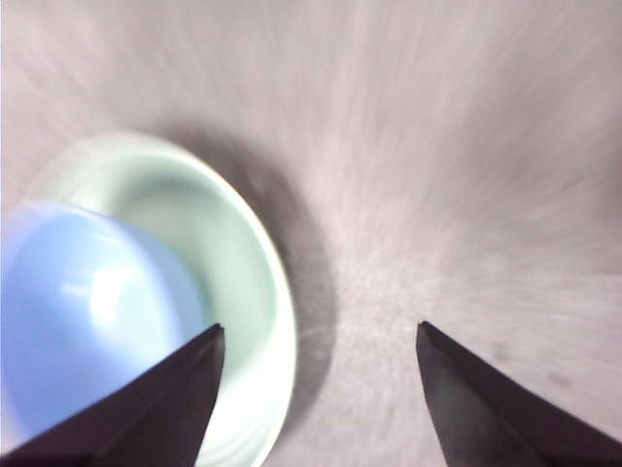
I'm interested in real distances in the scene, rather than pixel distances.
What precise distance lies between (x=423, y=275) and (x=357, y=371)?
0.057 metres

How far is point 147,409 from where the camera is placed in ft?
0.261

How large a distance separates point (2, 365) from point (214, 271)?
0.415ft

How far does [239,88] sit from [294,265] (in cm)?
9.6

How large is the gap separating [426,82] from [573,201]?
77 mm

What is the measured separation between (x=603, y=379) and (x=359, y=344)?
0.326 feet

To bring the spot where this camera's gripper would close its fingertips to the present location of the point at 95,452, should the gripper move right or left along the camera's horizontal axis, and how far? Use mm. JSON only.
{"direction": "left", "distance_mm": 35}

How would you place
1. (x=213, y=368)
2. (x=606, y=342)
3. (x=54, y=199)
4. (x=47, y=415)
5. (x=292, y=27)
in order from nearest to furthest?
(x=213, y=368) < (x=606, y=342) < (x=292, y=27) < (x=47, y=415) < (x=54, y=199)

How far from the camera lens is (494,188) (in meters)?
0.183

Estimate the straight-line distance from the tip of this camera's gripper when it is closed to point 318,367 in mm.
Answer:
102

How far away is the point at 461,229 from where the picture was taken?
0.619 feet

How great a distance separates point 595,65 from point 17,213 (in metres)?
0.345

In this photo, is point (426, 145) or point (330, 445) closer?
point (426, 145)

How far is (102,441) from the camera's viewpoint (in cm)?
7.0

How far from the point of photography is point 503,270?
183 mm

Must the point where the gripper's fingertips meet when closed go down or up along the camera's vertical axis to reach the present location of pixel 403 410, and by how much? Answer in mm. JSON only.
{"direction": "down", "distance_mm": 52}

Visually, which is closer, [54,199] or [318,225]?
[318,225]

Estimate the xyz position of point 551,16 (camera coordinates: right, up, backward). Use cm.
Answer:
(9.0, 8.3, -16.9)

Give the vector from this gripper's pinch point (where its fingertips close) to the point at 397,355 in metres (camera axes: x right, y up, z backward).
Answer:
(0.035, -0.027, -0.079)

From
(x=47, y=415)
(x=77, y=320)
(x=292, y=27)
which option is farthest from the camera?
(x=77, y=320)

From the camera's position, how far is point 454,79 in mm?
186

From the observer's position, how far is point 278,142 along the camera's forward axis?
220 mm

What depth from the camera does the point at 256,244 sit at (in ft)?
0.727

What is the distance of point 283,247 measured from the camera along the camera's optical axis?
222mm

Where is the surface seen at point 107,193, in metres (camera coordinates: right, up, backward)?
(-0.129, 0.024, -0.268)

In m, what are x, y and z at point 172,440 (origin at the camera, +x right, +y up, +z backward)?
(-0.030, -0.042, -0.090)

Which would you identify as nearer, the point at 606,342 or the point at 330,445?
the point at 606,342
